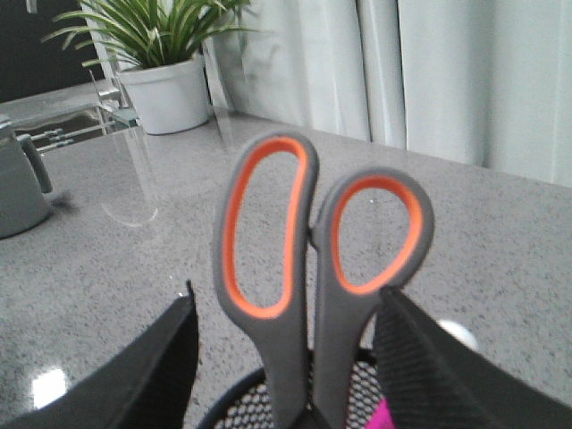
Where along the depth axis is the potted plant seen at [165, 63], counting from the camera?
871 millimetres
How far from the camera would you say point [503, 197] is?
440 millimetres
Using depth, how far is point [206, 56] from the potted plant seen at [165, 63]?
172 millimetres
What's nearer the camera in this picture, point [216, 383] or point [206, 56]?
point [216, 383]
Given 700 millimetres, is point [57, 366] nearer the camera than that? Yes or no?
yes
